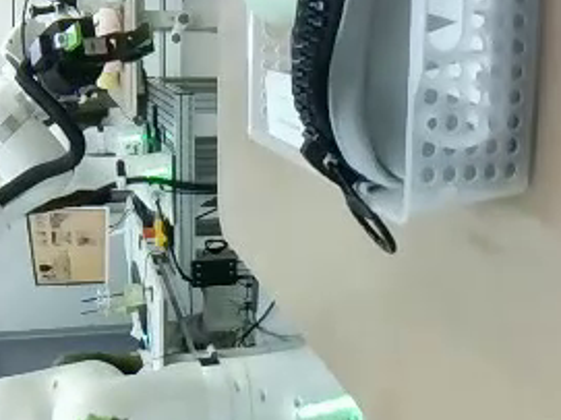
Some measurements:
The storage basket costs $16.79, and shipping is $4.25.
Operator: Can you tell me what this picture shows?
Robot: It's a sideways view of a lab-like workspace, with a white perforated plastic basket holding a grey item with a black strap or zipper on a light tabletop, and white robot arms and equipment in the background.
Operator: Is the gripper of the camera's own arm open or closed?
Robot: Can't tell; its fingers aren't clearly in view.
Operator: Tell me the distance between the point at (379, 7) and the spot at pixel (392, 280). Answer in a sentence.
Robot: The point at (379, 7) and the spot at pixel (392, 280) sit about 229 mm from each other.
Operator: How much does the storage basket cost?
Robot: The storage basket costs $16.79.
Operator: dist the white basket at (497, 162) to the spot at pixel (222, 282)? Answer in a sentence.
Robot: Going straight from the white basket at (497, 162) to the spot at pixel (222, 282) covers 1478 mm.
